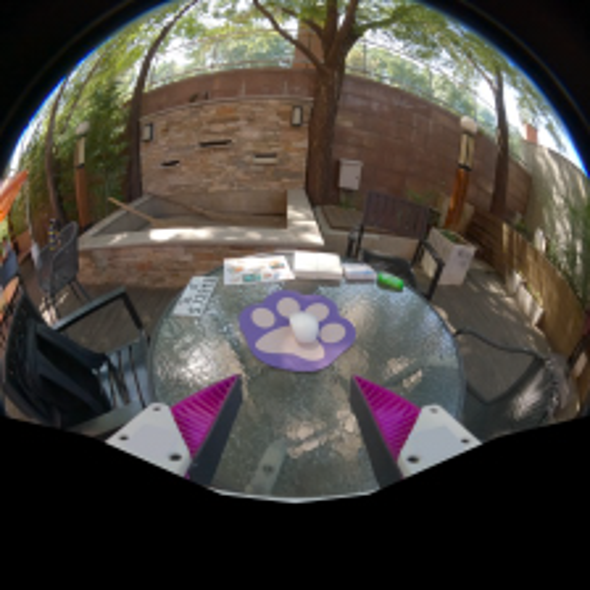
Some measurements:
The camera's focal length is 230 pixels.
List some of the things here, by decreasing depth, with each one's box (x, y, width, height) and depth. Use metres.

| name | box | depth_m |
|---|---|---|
| gray electrical box | [340, 158, 23, 32] | 2.955 |
| wooden planter box | [421, 227, 56, 57] | 1.977 |
| black patio chair | [348, 192, 97, 108] | 1.492 |
| white book | [342, 263, 35, 19] | 0.730 |
| white book | [292, 250, 50, 29] | 0.723 |
| green object | [377, 271, 26, 19] | 0.710 |
| purple paw-shaped mat | [240, 290, 116, 81] | 0.530 |
| white ball | [290, 311, 29, 34] | 0.489 |

